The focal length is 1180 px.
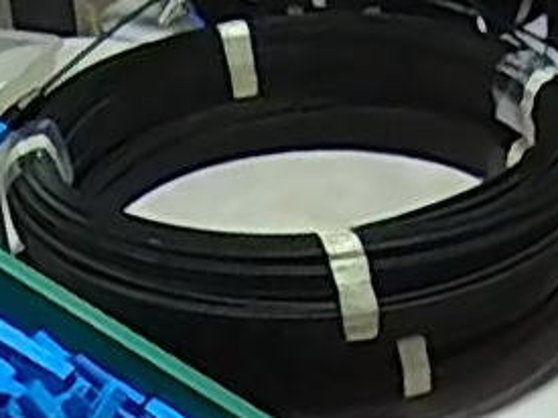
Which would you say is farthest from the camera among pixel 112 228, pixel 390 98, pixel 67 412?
pixel 390 98

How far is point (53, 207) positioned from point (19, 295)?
0.059 m

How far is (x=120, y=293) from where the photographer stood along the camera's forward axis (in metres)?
0.499

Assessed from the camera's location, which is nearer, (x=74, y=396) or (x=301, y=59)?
(x=74, y=396)

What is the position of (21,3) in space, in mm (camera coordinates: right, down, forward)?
(-209, -167, 966)

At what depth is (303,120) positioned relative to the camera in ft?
2.385

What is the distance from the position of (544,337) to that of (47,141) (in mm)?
255

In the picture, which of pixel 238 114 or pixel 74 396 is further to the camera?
pixel 238 114

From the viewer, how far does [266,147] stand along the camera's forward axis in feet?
2.430

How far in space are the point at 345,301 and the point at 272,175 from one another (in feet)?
0.837

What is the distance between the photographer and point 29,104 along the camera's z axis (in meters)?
0.605

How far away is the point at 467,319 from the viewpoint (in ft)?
1.629

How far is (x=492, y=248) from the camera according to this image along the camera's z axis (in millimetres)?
495

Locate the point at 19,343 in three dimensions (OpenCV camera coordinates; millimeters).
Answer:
(-102, 53, 470)

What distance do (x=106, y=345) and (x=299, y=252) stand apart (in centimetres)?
8.5

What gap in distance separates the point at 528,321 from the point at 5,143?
278 mm

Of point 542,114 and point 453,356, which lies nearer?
point 453,356

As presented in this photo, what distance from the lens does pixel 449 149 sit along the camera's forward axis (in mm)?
702

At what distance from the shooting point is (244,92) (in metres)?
0.712

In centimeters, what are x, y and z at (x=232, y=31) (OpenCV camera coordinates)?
(-2.7, -10.5, 69.8)

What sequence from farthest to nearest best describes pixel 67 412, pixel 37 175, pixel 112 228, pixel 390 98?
pixel 390 98, pixel 37 175, pixel 112 228, pixel 67 412

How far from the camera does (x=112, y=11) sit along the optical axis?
3.321 feet
